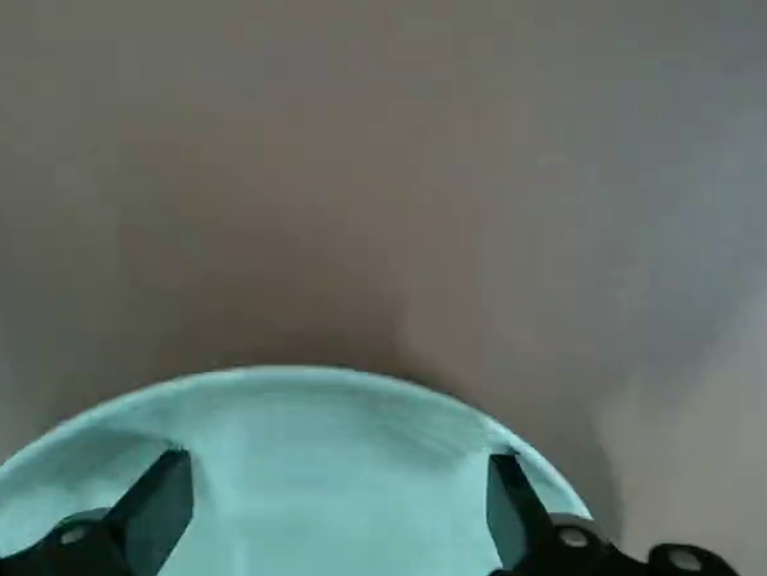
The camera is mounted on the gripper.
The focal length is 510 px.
In camera coordinates, the plate located at (329, 438) has a depth of 5.7 in.
Relative to where the gripper currently aims, the plate located at (329, 438) lies 0.1 in to the left and 0.4 in up.
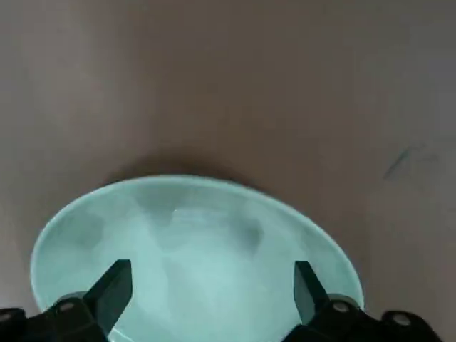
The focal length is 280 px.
In camera coordinates, the green plate located at (207, 243) has a depth of 6.8 in.
Relative to where the gripper currently aims, the green plate located at (207, 243) lies 0.2 in to the left and 0.2 in up.
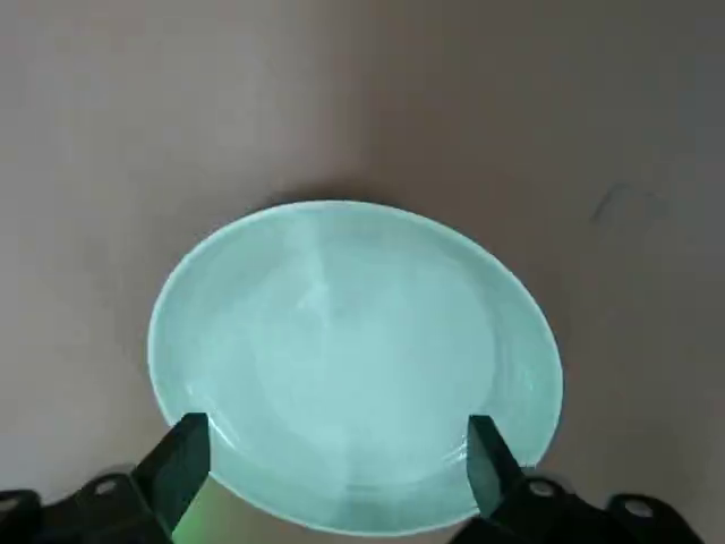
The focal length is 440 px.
In camera coordinates, the green plate located at (354, 363) has a depth of 8.9 in.
